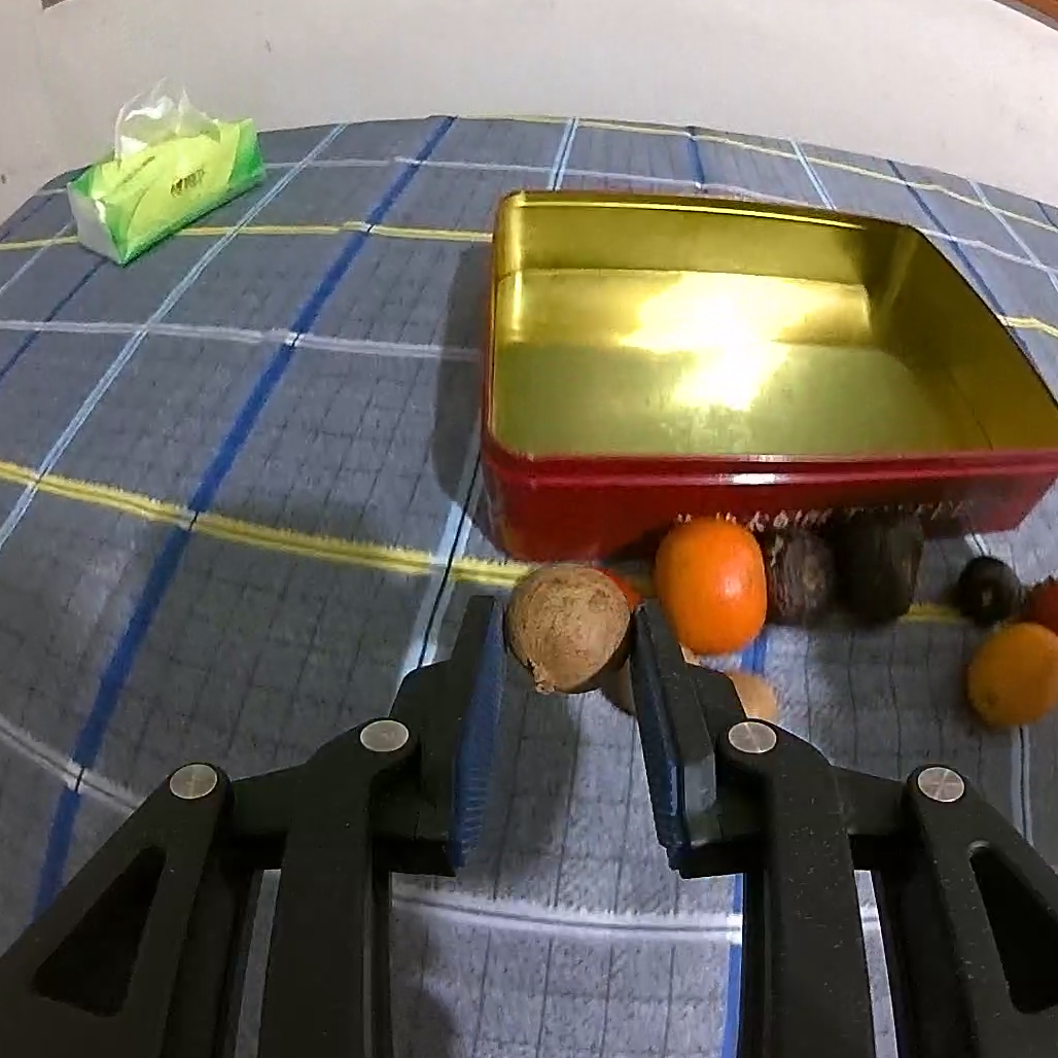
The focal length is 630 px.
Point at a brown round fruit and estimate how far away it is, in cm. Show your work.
Position in the image: (569, 615)
Edge pixels: (567, 564), (567, 692)
Size in the image = 692 − 564 = 128 px
Real size ≈ 2.4 cm
Distance from the camera = focal length × real size ÷ size in the image = 630 × 2.4 ÷ 128 = 11.8 cm
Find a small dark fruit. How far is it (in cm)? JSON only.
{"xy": [986, 592], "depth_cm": 18.8}
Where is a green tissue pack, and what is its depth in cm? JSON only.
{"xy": [175, 165], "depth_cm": 33.8}
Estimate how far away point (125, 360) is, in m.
0.274
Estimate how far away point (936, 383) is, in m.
0.289
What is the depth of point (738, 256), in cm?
32.5
